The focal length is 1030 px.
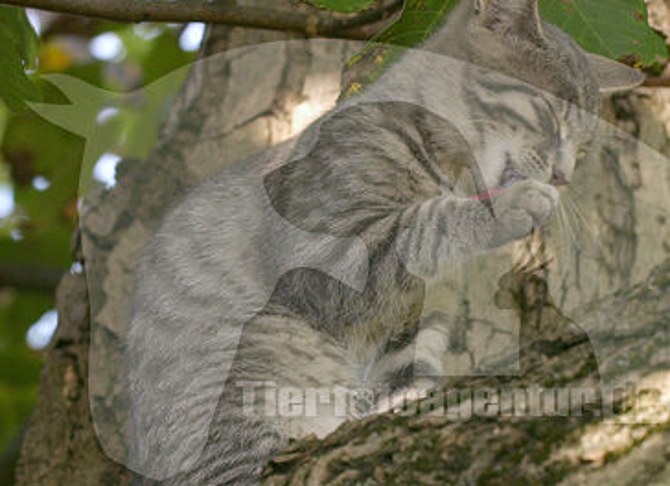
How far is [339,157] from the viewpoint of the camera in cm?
302

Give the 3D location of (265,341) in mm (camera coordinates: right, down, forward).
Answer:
(-190, 271, 2843)

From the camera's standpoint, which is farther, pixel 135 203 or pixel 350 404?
pixel 135 203

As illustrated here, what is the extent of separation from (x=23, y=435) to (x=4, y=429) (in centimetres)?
35

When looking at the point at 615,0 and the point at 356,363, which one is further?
the point at 356,363

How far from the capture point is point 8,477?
382 cm

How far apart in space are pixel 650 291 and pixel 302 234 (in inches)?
48.5

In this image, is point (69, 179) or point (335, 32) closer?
point (335, 32)

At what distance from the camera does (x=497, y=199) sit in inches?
106

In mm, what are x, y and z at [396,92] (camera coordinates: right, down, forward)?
(190, -460, 3197)

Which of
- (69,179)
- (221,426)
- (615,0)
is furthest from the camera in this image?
(69,179)

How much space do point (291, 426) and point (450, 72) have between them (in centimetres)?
125

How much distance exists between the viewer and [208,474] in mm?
2613

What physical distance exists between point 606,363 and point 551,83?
1590 millimetres

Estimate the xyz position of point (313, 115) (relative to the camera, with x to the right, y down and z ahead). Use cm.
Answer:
(-7, -42, 344)

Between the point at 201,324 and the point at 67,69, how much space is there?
5.36 ft

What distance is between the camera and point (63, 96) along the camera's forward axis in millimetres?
2950

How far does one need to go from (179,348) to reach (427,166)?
91cm

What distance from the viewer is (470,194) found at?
10.1 feet

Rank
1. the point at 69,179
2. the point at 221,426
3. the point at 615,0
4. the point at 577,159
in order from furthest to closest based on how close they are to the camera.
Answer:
the point at 69,179 → the point at 577,159 → the point at 221,426 → the point at 615,0

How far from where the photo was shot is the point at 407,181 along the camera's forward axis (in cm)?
305

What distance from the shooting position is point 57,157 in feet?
13.7

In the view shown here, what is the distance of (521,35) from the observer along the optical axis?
315 cm
